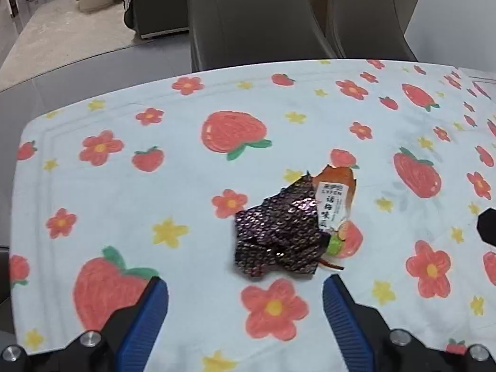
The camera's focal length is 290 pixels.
Operator: how wide the crumpled dark wrapper is? (Use "null" if it's out of view.)
Robot: about 6.7 cm
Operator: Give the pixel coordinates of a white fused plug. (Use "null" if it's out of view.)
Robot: null
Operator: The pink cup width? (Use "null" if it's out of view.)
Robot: null
